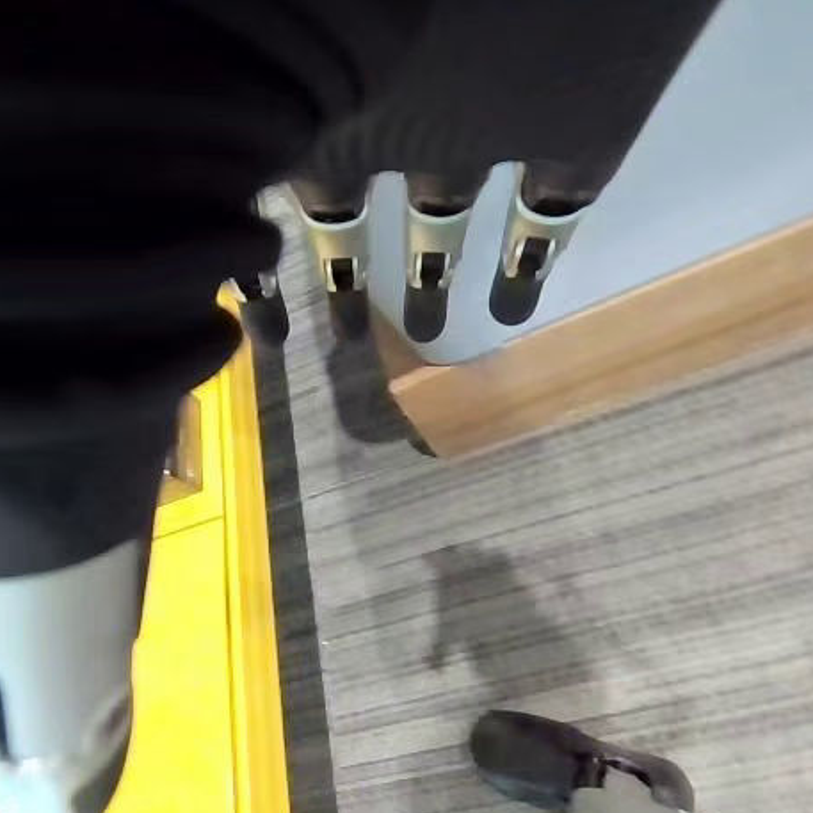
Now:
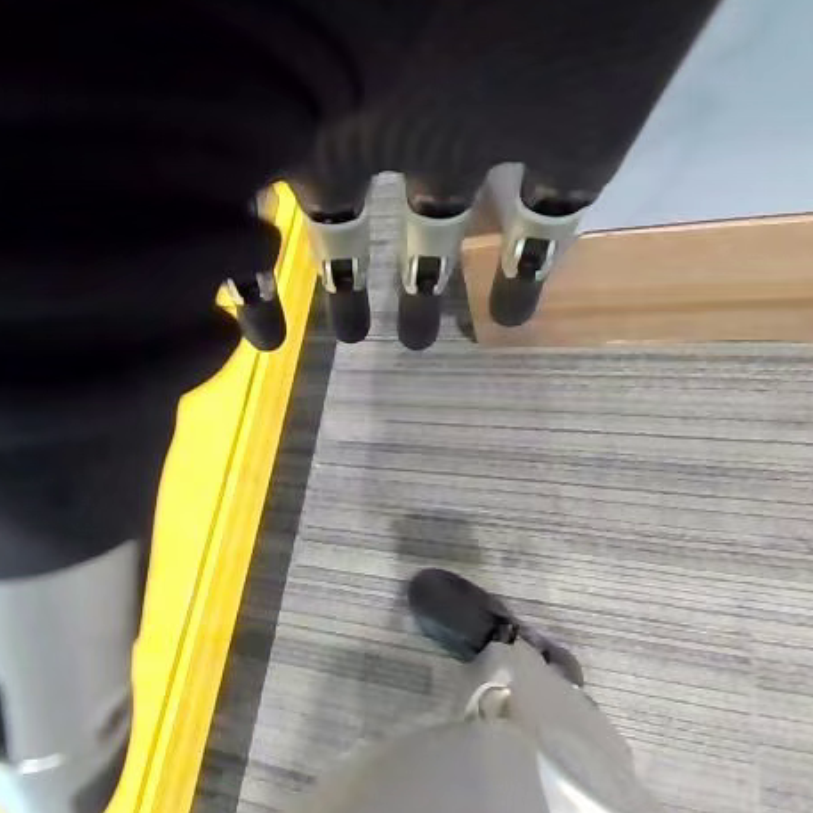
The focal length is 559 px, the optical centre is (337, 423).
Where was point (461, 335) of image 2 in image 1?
[419, 454]
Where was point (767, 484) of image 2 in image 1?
[773, 505]
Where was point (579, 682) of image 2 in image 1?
[688, 794]
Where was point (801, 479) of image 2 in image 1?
[801, 488]
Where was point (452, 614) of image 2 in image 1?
[528, 765]
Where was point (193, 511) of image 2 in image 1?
[211, 794]
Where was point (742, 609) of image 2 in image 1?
[810, 645]
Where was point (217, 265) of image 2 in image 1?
on the gripper
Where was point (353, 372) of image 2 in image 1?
[328, 528]
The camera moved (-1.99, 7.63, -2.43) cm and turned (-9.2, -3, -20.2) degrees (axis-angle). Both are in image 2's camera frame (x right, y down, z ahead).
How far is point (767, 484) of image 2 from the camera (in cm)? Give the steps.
Same point in image 1: (773, 505)
Lens distortion: small
Without the rotation = (773, 505) rotated by (9.2, 3, 20.2) degrees = (765, 569)
Disparity in y = 569 - 484 = 85 px
Pixels from centre = 569 - 423 = 146 px
Depth = (focal length · move down - pixels from centre · move ahead) / disparity = (559 · 7.63 - 146 · (-2.43)) / 85 = (4265.17 - (-354.78)) / 85 = 4619.95 / 85 = 54.4 cm
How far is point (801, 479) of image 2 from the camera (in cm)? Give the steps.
Same point in image 1: (801, 488)
Lens distortion: small
Without the rotation = (801, 488) rotated by (9.2, 3, 20.2) degrees = (800, 564)
Disparity in y = 564 - 479 = 85 px
Pixels from centre = 564 - 423 = 141 px
Depth = (focal length · move down - pixels from centre · move ahead) / disparity = (559 · 7.63 - 141 · (-2.43)) / 85 = (4265.17 - (-342.63)) / 85 = 4607.8 / 85 = 54.2 cm
